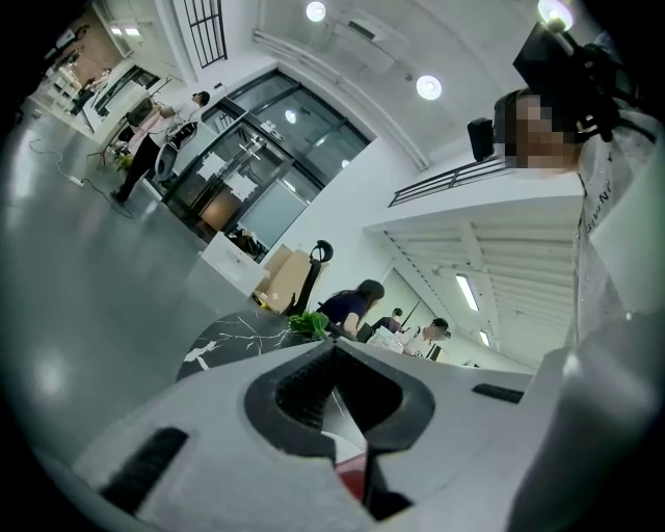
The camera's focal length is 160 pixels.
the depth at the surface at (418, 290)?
161.7 in
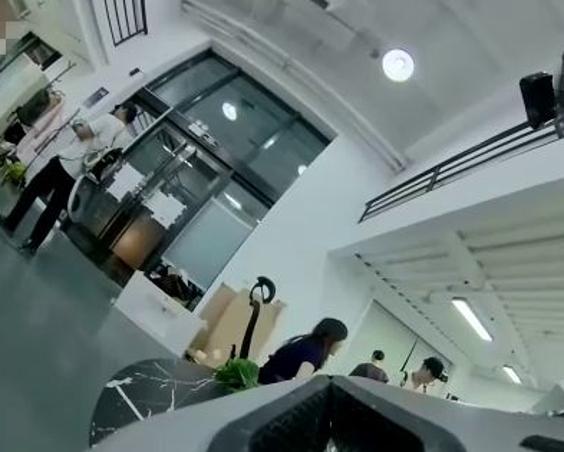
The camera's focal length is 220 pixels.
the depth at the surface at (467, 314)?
77.6 in
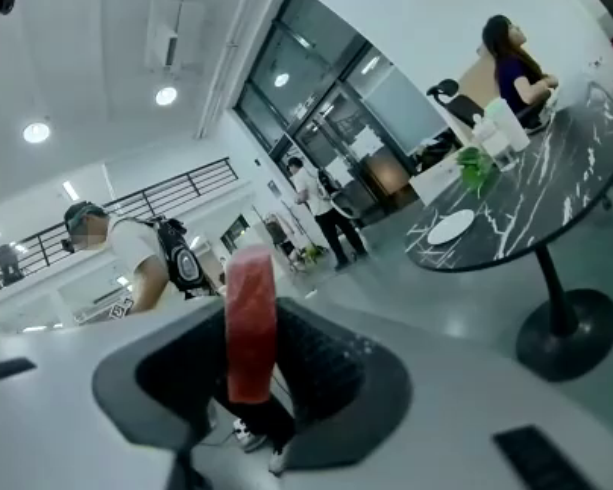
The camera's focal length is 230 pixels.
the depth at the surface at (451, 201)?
33.3 in
